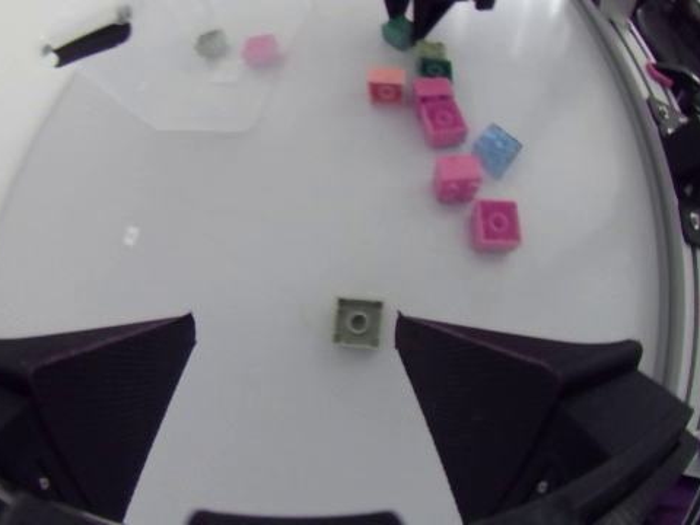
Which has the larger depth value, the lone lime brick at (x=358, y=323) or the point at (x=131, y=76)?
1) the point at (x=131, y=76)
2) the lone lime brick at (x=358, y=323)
1
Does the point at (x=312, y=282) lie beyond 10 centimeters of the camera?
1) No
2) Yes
2
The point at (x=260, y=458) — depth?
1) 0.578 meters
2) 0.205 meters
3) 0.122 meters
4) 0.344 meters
2
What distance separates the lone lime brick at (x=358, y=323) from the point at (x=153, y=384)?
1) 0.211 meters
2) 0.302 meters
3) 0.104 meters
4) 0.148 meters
4
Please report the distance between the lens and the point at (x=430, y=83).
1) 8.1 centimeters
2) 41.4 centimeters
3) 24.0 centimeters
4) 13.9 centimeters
3
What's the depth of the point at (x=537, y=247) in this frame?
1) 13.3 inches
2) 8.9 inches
2
